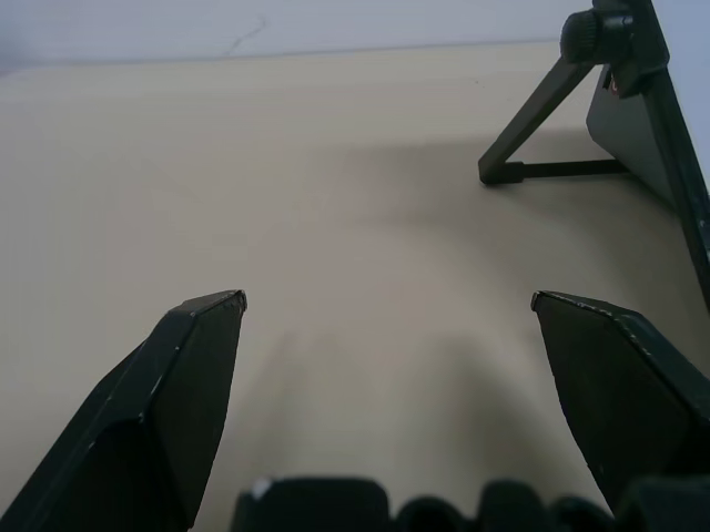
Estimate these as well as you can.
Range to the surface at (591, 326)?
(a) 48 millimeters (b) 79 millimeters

b

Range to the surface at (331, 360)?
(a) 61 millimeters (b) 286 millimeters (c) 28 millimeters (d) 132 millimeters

d

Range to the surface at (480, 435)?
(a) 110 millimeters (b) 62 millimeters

a

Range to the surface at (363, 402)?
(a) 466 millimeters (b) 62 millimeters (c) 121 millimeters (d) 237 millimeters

c

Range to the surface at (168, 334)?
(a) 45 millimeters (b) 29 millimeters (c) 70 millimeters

c

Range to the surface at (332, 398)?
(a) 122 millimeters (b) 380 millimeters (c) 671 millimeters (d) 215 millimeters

a

